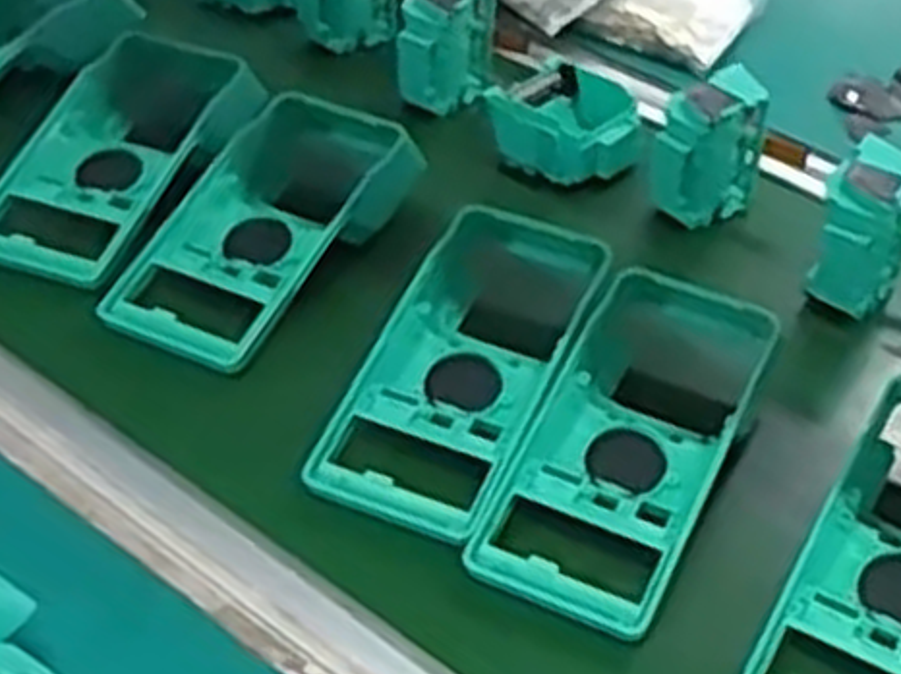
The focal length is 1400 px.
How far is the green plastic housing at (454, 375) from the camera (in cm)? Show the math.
Opposite edges: (538, 222), (378, 520)
Real size ≈ 15.8 cm
Size in pixels = √((538 - 378)² + (520 - 222)²) = 338 px
Depth = focal length × real size / size in pixels = 1400 × 15.8 / 338 = 65.4 cm
